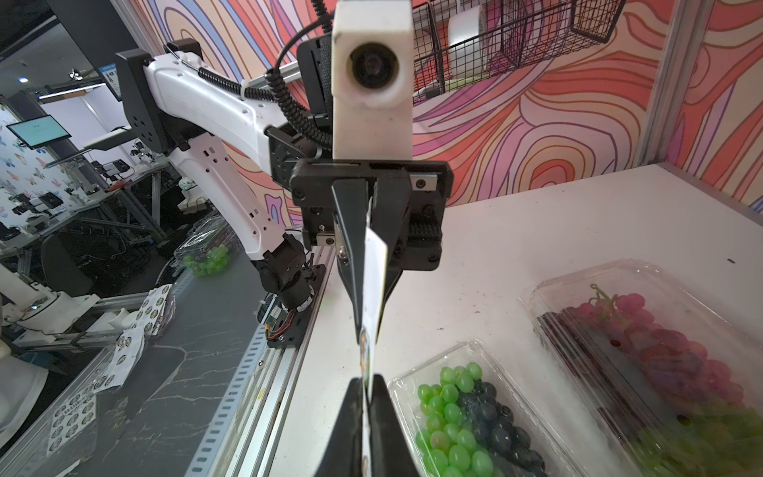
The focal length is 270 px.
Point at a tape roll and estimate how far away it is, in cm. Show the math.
Position in the image: (467, 24)
Edges: (448, 41), (486, 41)
Size in the image = 486 - 448 = 38 px
Real size ≈ 5.8 cm
Depth = focal length × real size / size in the image = 270 × 5.8 / 38 = 41.2 cm
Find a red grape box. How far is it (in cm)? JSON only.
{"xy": [661, 365], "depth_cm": 26.2}
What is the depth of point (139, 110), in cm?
33.8
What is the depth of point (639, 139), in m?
0.594
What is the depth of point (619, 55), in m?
0.518
